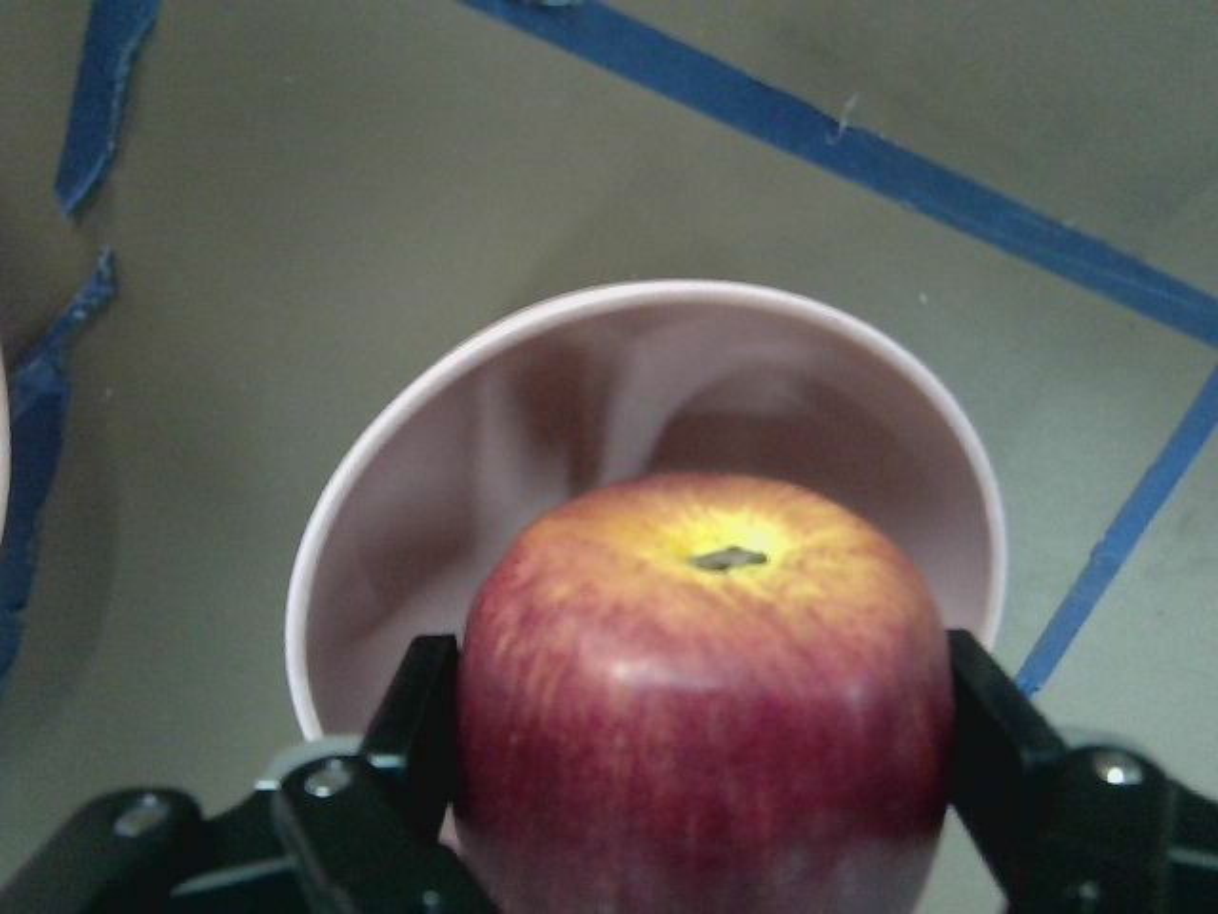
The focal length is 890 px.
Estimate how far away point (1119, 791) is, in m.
0.10
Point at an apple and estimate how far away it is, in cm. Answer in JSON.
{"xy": [705, 676], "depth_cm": 11.2}
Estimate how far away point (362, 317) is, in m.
0.17
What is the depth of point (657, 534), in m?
0.14
